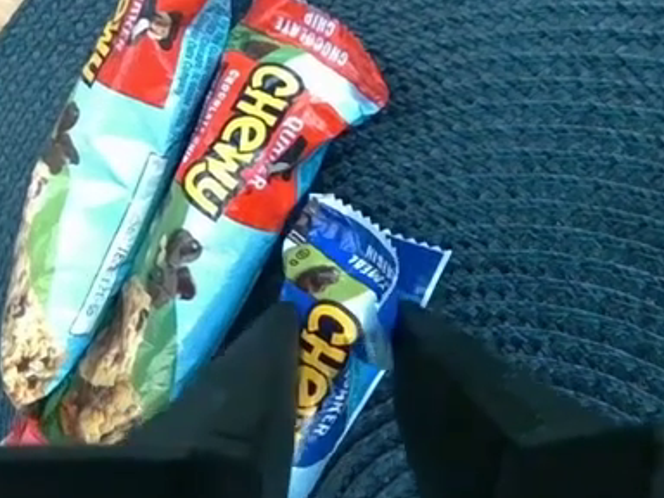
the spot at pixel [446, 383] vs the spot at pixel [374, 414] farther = The spot at pixel [374, 414]
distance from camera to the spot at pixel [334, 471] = 13.5 cm
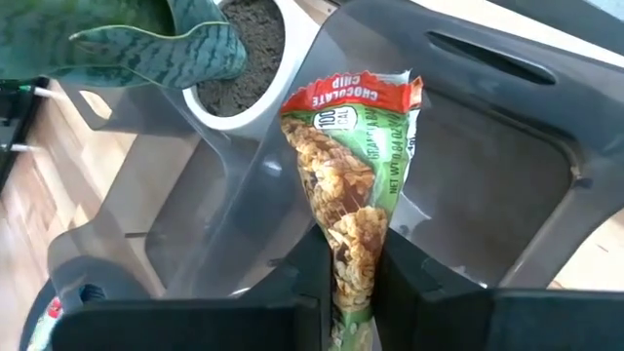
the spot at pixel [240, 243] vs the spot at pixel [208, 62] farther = The spot at pixel [240, 243]
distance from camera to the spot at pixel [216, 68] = 17.5 cm
